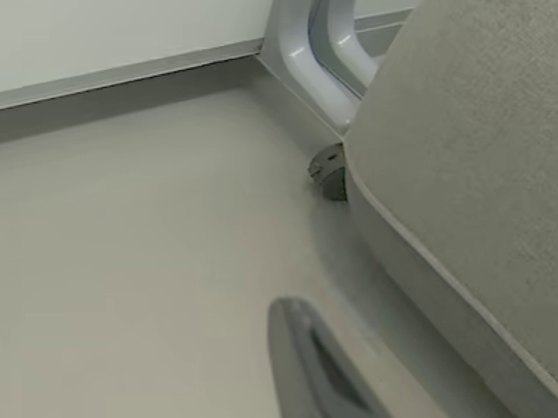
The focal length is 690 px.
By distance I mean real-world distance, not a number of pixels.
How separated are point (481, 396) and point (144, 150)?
0.434 m

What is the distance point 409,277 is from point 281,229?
17.4cm

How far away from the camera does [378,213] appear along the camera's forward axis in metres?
0.610

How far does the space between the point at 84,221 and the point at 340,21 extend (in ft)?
1.287

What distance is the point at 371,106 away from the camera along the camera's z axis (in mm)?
620

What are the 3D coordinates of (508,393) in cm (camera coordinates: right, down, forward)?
(17.6, 14.4, 56.1)

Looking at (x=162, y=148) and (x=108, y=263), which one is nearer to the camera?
(x=108, y=263)

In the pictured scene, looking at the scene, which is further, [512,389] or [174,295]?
[174,295]

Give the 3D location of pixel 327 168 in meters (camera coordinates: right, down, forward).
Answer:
(0.050, -0.042, 0.780)

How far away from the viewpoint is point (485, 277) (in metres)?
0.538

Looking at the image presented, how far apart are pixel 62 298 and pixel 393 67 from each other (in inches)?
13.43

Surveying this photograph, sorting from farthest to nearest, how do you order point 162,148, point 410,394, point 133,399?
point 162,148 > point 410,394 > point 133,399

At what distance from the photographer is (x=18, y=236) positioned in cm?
64.9

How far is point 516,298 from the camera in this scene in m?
0.522

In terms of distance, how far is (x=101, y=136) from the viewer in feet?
2.576

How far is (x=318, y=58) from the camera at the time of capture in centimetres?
87.9

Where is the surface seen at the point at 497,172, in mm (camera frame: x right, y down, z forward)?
(145, -22, 518)

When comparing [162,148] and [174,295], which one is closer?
[174,295]

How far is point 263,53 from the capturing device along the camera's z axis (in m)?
0.846

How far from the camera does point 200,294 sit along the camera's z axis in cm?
65.8

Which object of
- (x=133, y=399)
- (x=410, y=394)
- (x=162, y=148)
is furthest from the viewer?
(x=162, y=148)

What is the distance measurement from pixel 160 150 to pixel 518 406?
45.5cm

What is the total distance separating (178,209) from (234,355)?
190 mm
